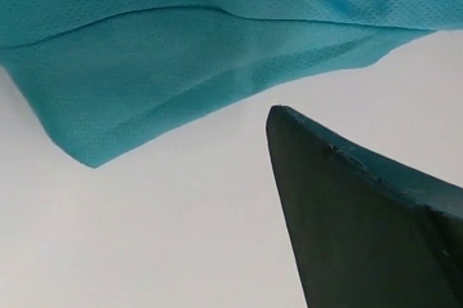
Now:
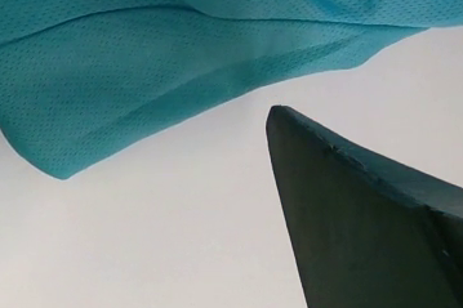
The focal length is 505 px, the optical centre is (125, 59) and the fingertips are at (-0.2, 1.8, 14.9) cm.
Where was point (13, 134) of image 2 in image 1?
[51, 124]
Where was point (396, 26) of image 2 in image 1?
[406, 28]
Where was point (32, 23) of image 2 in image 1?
[75, 20]
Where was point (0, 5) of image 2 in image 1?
[46, 2]
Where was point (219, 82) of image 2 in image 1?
[240, 79]
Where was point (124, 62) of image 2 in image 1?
[154, 58]
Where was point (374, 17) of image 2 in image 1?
[385, 19]
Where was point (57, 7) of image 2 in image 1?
[97, 5]
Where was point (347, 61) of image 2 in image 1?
[360, 60]
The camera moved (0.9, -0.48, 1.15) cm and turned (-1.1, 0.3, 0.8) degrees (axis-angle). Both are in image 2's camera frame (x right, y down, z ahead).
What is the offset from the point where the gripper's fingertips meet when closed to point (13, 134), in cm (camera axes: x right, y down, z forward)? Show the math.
In image 1: (51, 124)
Lens distortion: small
Without the rotation = (51, 124) rotated by (1.1, -0.3, -0.8) degrees = (49, 115)
Shift in x = 49 − 13 = 36 px
Pixels from centre = 49 − 125 = -76 px
Depth = (focal length × move right − pixels from centre × move ahead) ÷ shift = (505 × 0.9 − (-76) × 1.15) ÷ 36 = (454.5 − (-87.4)) ÷ 36 = 541.9 ÷ 36 = 15.1 cm
Right of the camera = (x − centre x) × depth ÷ focal length = (13 − 125) × 15.1 ÷ 505 = -3.3 cm
Down from the camera = (y − centre y) × depth ÷ focal length = (134 − 59) × 15.1 ÷ 505 = 2.2 cm
From the fingertips = (right, down, depth) − fingertips = (-3.3, 2.2, 15.1) − (-0.2, 1.8, 14.9) = (-3.1, 0.4, 0.2) cm
Between the fingers? maybe
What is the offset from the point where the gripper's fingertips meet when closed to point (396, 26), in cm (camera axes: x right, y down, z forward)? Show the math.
In image 1: (406, 28)
Lens distortion: small
Without the rotation = (406, 28) rotated by (1.1, -0.3, -0.8) degrees = (402, 14)
Shift in y = 14 − 26 = -12 px
Pixels from centre = 14 − 59 = -45 px
Depth = (focal length × move down − pixels from centre × move ahead) ÷ shift = (505 × (-0.48) − (-45) × 1.15) ÷ (-12) = (-242.4 − (-51.75)) ÷ (-12) = -190.65 ÷ (-12) = 15.9 cm
Right of the camera = (x − centre x) × depth ÷ focal length = (396 − 125) × 15.9 ÷ 505 = 8.5 cm
Down from the camera = (y − centre y) × depth ÷ focal length = (26 − 59) × 15.9 ÷ 505 = -1.0 cm
From the fingertips = (right, down, depth) − fingertips = (8.5, -1.0, 15.9) − (-0.2, 1.8, 14.9) = (8.7, -2.8, 1.0) cm
Between the fingers? no
